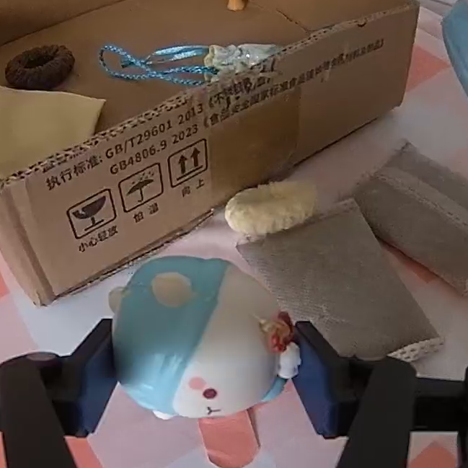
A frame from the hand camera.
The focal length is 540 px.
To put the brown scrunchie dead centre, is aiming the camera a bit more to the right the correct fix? No.
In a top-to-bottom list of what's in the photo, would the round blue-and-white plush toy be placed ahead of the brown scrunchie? No.
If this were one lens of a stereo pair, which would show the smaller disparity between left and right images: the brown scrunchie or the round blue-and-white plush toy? The brown scrunchie.
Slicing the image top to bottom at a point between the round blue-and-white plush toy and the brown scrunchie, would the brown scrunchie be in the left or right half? Left.
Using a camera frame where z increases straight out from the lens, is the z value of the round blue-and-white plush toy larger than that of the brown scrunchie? No.
